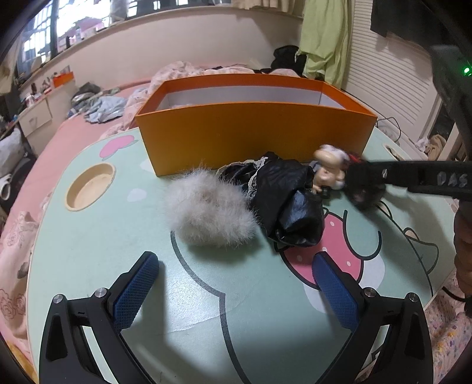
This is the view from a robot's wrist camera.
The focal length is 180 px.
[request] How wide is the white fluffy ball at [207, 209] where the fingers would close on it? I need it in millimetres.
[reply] Approximately 47 millimetres.
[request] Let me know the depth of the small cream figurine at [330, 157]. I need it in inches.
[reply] Roughly 5.2 inches.
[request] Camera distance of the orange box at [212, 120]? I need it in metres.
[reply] Roughly 0.123 metres from the viewpoint.
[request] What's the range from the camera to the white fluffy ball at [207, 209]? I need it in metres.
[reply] The white fluffy ball at [207, 209] sits about 0.089 metres away.
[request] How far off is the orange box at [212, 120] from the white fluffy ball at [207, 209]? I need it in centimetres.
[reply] Just about 7.2 centimetres.
